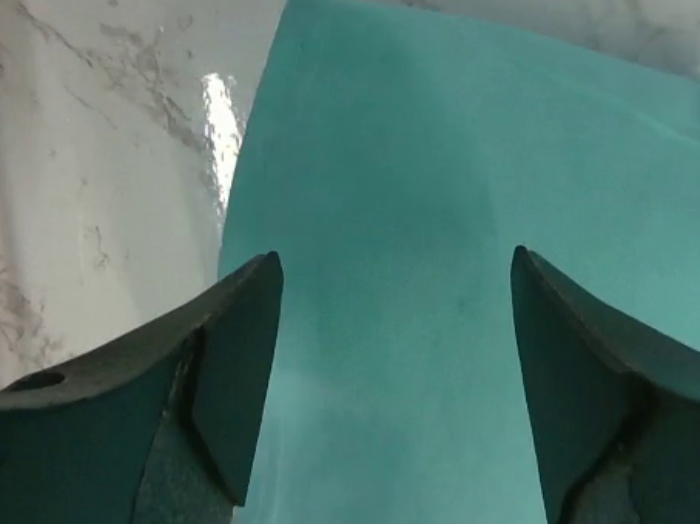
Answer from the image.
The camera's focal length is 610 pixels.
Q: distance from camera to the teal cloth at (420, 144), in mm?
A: 232 mm
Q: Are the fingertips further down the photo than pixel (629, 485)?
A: no
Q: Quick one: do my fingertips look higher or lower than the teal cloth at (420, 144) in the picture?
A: lower
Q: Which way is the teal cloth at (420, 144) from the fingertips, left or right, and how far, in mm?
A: right 10 mm
